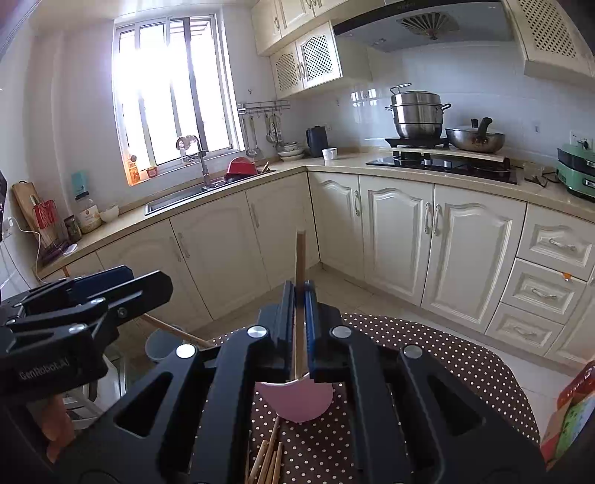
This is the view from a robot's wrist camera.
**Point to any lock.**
can't see any lock

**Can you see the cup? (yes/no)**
yes

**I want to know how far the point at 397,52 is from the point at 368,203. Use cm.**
109.5

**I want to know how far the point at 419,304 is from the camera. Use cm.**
108.2

